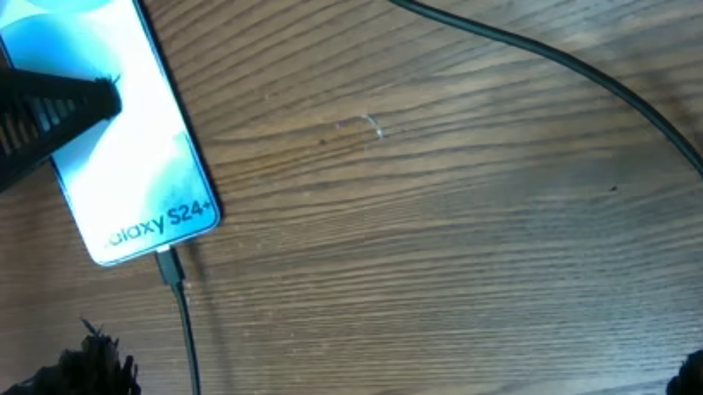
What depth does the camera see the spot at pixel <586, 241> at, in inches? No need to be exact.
The distance between the lens and the spot at pixel <586, 241> is 10 in.

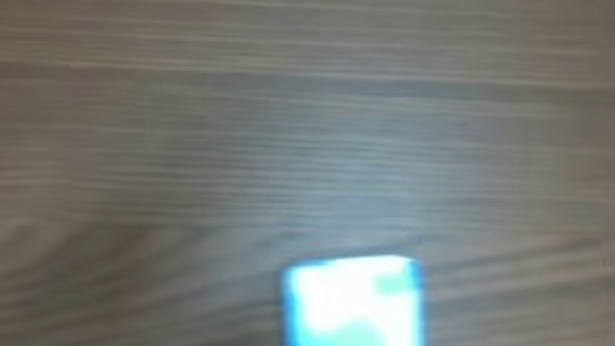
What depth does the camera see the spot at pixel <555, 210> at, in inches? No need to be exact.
The distance between the lens and the spot at pixel <555, 210> is 16 in.

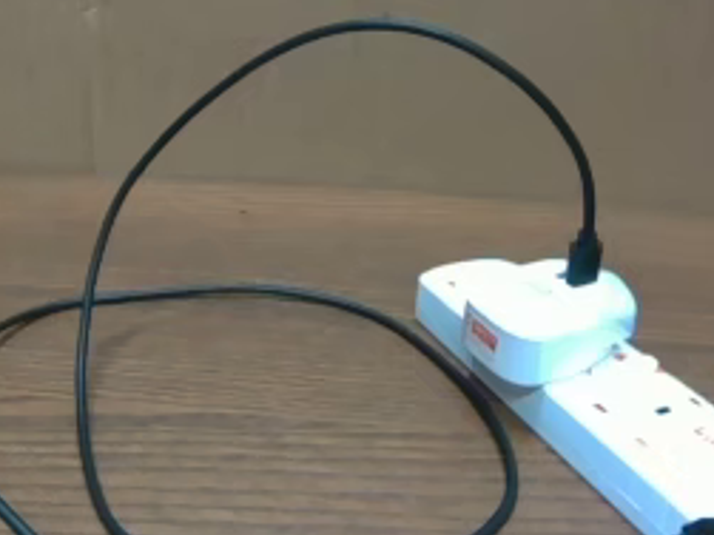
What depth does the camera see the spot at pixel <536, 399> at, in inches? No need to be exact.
The distance between the lens and the spot at pixel <536, 399> is 16 in.

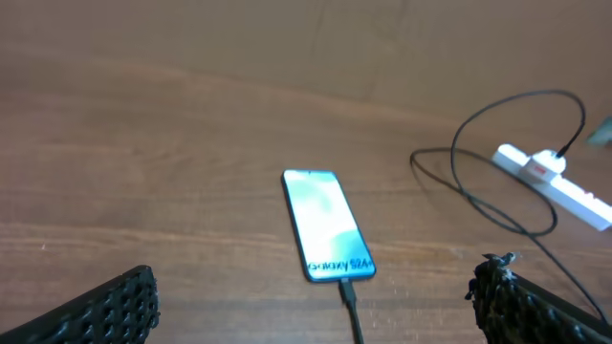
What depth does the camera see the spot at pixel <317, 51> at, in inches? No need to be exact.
The distance between the lens and the spot at pixel <317, 51> is 23 in.

